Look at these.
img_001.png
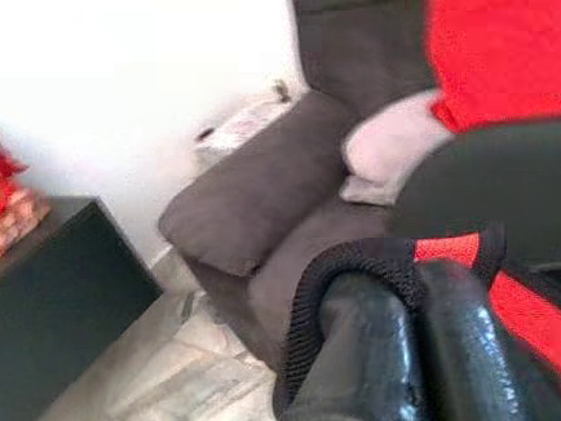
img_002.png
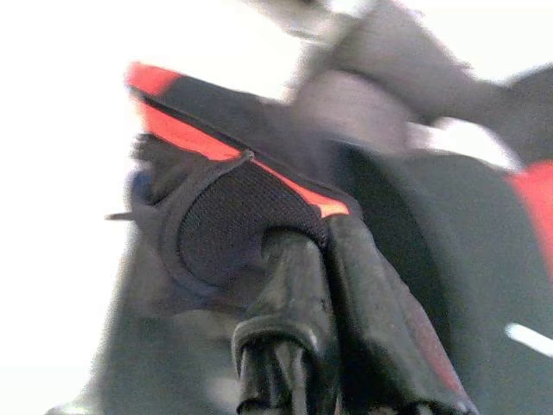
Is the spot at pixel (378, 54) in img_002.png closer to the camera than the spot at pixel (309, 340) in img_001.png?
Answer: No
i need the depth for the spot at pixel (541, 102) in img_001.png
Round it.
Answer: 77 centimetres
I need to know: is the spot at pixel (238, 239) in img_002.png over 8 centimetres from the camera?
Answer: Yes
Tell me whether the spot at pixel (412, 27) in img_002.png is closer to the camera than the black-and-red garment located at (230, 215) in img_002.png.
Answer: No
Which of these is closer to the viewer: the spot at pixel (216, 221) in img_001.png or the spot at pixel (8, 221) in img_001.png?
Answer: The spot at pixel (216, 221) in img_001.png
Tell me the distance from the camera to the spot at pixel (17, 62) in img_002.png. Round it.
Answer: 83 centimetres
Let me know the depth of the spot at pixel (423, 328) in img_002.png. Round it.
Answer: 6 centimetres
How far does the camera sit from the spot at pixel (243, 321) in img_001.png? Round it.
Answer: 110 centimetres
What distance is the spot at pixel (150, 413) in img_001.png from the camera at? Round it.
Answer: 131 centimetres
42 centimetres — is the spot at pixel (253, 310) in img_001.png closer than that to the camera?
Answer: No
